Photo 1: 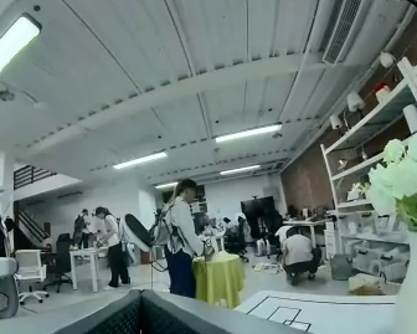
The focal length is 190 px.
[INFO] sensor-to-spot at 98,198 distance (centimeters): 426
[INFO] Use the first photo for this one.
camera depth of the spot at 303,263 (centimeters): 246
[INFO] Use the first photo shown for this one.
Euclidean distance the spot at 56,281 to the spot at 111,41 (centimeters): 411
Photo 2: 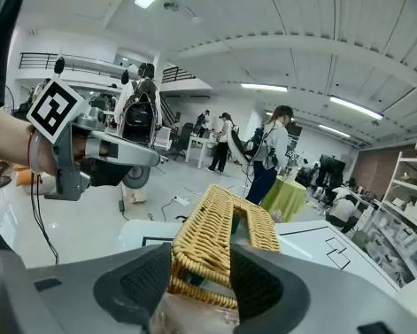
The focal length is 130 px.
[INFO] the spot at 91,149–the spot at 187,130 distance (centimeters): 403
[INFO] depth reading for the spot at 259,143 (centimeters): 145
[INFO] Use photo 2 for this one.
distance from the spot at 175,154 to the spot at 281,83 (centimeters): 380
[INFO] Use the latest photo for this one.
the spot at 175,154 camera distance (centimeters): 408
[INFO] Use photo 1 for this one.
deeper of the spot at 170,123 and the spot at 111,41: spot at 170,123
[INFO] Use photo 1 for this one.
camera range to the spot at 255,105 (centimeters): 351
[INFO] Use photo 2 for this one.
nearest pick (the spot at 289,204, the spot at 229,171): spot at 289,204
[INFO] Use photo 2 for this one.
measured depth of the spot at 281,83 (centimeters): 332
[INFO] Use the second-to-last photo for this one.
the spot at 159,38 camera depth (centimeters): 185
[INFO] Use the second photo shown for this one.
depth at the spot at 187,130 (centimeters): 399
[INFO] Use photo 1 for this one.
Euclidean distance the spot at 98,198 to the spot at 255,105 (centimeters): 421
